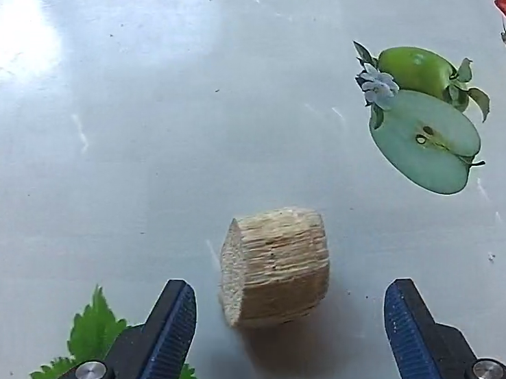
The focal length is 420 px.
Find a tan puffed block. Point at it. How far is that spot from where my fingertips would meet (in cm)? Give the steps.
Where the fingertips would meet: at (287, 289), depth ≈ 13.1 cm
Tan puffed block: at (274, 269), depth ≈ 11.7 cm
Ahead = object depth - fingertip depth = 11.7 - 13.1 = -1.4 cm
Right of the fingertips ≈ -0.4 cm
Down from the fingertips ≈ -1.0 cm
Total distance = √(ahead² + right² + down²) = √((-1.4)² + (-0.4)² + (-1.0)²) = 1.8 cm
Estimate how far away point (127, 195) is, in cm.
15.2
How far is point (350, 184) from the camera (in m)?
0.17
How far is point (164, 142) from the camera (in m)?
0.17
